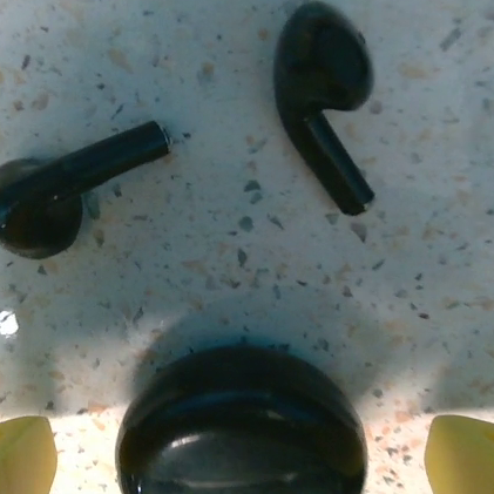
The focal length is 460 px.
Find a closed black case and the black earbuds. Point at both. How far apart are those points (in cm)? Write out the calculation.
Closed black case: pixel (242, 446), depth ≈ 8.3 cm
Black earbuds: pixel (80, 185), depth ≈ 6.9 cm
Offset in the image plane ≈ 5.1 cm
Depth offset = 8.3 - 6.9 = 1.4 cm
Straight-line distance = √(offset in the image plane² + depth offset²) = √(5.1² + 1.4²) = 5.3 cm
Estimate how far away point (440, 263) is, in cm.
8.4
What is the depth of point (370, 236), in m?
0.082
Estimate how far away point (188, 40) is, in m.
0.069
